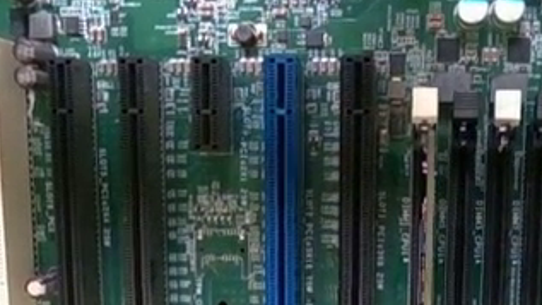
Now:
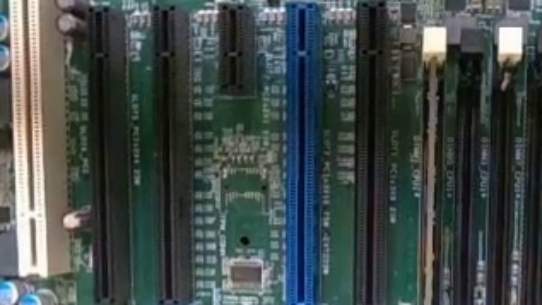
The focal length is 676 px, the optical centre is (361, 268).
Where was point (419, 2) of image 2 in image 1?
[409, 53]
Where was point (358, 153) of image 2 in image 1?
[342, 215]
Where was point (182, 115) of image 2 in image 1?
[153, 175]
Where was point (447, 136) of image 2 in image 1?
[438, 198]
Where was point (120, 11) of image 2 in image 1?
[85, 59]
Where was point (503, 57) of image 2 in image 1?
[500, 120]
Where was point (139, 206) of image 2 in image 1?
[109, 268]
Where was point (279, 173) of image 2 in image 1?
[258, 235]
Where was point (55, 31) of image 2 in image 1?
[14, 84]
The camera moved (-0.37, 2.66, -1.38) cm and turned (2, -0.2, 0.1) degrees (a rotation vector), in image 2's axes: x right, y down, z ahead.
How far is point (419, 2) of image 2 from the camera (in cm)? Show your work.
In image 1: (409, 53)
Lens distortion: small
Without the rotation = (409, 53) rotated by (-2, 0.2, -0.1) degrees = (411, 79)
Parallax in y = 79 − 2 = 77 px
Pixels from centre = 79 − 268 = -189 px
Depth = (focal length × move down − pixels from centre × move ahead) / parallax = (676 × 2.66 − (-189) × (-1.38)) / 77 = (1798.16 − 260.82) / 77 = 1537.34 / 77 = 20.0 cm
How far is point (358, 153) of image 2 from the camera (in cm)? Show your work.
In image 1: (342, 215)
Lens distortion: small
Without the rotation = (342, 215) rotated by (-2, 0.2, -0.1) degrees = (344, 239)
Parallax in y = 239 − 153 = 86 px
Pixels from centre = 239 − 268 = -29 px
Depth = (focal length × move down − pixels from centre × move ahead) / parallax = (676 × 2.66 − (-29) × (-1.38)) / 86 = (1798.16 − 40.02) / 86 = 1758.14 / 86 = 20.4 cm
